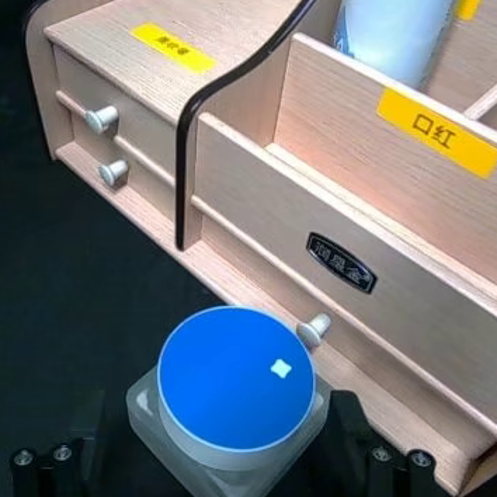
1. Which one is more in the foreground, the drawer knob seen at (100, 120) or the blue lid?
blue lid
2. What's the grasp width for the blue lid, in cm? Just the number.
5.2
